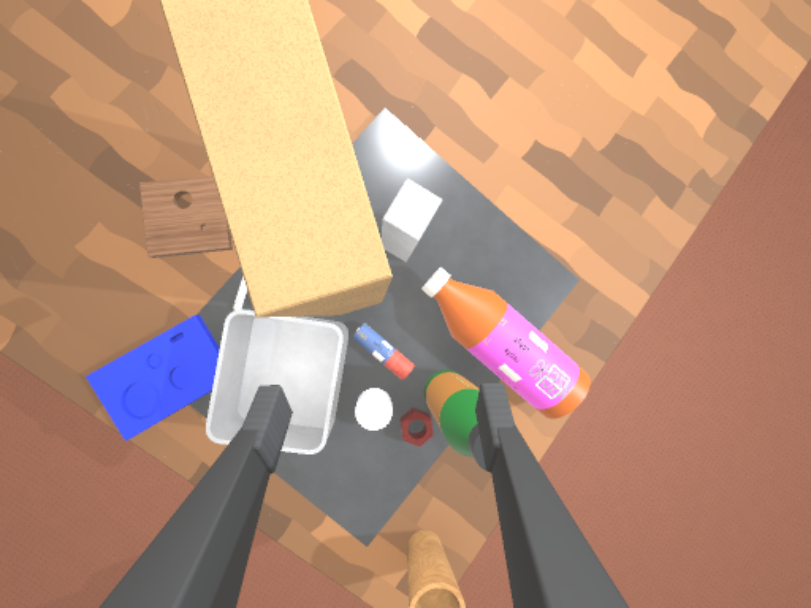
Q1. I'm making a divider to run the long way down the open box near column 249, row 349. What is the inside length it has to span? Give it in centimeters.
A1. 11.0

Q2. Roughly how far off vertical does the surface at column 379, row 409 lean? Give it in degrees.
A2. 90

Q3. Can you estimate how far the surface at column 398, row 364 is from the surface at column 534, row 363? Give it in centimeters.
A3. 13.3

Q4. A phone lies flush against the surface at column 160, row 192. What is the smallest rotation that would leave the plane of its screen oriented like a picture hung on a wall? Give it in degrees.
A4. 90

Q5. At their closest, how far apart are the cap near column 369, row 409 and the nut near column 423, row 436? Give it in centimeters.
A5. 1.2

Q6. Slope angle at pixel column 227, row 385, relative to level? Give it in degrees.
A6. 90

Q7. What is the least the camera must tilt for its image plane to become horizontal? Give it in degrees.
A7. 5

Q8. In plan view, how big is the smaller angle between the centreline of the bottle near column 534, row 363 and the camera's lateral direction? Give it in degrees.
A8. 41

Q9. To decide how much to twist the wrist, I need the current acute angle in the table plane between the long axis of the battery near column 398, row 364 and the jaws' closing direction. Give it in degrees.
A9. 41

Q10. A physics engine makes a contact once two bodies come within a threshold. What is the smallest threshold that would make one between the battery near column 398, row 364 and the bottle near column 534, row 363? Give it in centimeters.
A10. 5.0

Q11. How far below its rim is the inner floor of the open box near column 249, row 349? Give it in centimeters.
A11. 5.6

